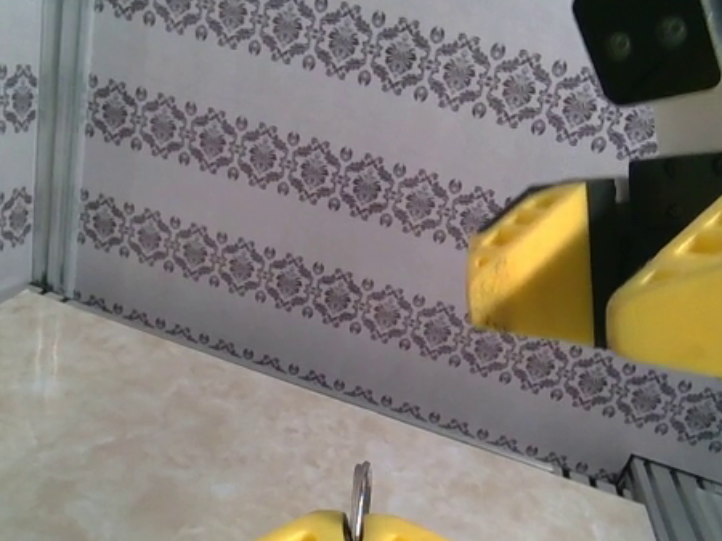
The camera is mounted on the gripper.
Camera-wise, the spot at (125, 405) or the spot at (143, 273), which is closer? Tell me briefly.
The spot at (125, 405) is closest.
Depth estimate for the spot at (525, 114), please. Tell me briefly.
It's about 62.9 centimetres away.
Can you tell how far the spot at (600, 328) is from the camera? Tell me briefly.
Depth: 22.4 centimetres.
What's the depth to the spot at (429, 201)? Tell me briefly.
It's roughly 67.3 centimetres from the lens.
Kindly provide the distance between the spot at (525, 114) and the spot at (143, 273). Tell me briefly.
approx 47.7 centimetres
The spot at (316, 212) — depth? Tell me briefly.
The spot at (316, 212) sits about 70.4 centimetres away.
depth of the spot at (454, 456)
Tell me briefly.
Its depth is about 61.7 centimetres.
